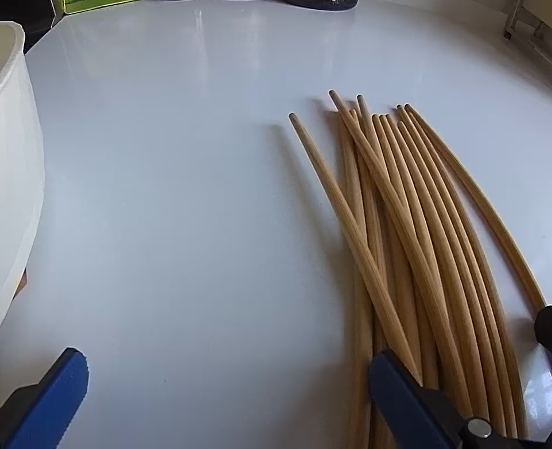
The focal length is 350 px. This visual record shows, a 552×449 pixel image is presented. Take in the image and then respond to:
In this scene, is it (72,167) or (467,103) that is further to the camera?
(467,103)

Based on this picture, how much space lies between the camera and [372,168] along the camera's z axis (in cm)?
17.4

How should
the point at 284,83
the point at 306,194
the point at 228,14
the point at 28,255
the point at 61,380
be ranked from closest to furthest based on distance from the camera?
1. the point at 61,380
2. the point at 28,255
3. the point at 306,194
4. the point at 284,83
5. the point at 228,14

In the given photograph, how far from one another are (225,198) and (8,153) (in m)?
0.10

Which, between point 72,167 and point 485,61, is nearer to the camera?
point 72,167

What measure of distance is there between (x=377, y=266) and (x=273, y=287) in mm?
44

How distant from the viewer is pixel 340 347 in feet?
0.42

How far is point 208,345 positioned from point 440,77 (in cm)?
29.4

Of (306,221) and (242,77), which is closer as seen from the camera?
(306,221)

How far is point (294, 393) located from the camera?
0.12 m

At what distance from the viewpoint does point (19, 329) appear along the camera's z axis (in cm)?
11.5

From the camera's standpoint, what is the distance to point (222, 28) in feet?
0.97

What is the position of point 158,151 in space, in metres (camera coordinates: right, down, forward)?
(-0.064, -0.041, 0.183)

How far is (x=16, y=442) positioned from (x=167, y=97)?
213mm

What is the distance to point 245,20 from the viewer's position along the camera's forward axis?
0.31 m

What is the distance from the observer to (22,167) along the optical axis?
0.11 meters

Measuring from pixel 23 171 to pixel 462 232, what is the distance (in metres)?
0.20

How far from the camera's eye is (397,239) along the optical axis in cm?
15.3

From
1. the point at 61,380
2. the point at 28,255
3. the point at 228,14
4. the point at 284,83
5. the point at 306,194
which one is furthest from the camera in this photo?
the point at 228,14

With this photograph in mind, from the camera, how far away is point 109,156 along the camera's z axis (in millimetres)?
180

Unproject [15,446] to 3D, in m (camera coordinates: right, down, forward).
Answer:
(-0.057, 0.049, 0.050)

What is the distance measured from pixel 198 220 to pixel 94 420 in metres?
0.10

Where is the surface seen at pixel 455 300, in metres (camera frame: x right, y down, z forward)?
(0.080, 0.031, 0.138)
